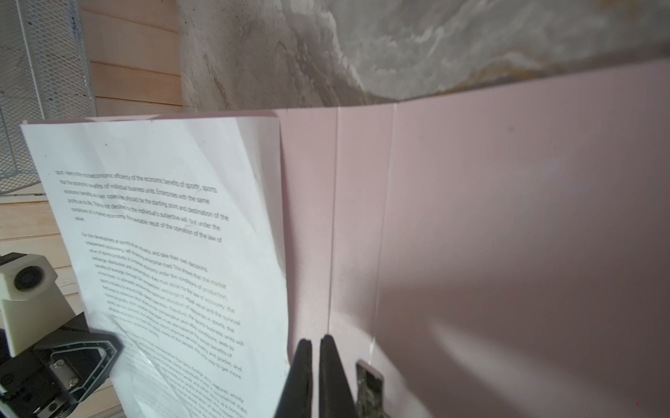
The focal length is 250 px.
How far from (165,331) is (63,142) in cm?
13.3

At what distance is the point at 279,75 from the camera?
13.9 centimetres

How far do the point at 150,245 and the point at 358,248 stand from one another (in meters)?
0.13

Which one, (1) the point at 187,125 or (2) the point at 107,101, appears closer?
(1) the point at 187,125

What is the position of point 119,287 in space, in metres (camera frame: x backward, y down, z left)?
(-0.172, 0.056, 0.164)

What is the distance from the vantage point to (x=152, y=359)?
18.6 cm

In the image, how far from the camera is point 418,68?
74 millimetres

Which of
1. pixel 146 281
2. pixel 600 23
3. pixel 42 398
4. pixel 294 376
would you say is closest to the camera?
pixel 600 23

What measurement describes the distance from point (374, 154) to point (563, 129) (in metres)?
0.04

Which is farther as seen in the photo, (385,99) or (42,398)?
(42,398)

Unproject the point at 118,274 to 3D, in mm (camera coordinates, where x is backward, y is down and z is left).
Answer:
(-167, 45, 159)

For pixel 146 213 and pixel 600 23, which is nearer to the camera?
pixel 600 23

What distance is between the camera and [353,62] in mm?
94

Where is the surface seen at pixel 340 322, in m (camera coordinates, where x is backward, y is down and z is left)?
(-0.103, 0.044, -0.001)

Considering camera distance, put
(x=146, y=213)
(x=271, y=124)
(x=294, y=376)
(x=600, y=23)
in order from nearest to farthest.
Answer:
(x=600, y=23)
(x=294, y=376)
(x=271, y=124)
(x=146, y=213)

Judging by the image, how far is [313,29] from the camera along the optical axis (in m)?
0.11

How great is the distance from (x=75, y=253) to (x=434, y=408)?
0.25 m

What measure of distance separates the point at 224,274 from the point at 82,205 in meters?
0.12

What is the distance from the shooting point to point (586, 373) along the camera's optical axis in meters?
0.05

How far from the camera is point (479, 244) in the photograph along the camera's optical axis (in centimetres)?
6.5

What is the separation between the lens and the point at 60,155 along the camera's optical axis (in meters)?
0.14

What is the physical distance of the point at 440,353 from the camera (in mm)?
76

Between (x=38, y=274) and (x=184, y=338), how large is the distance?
0.18 m
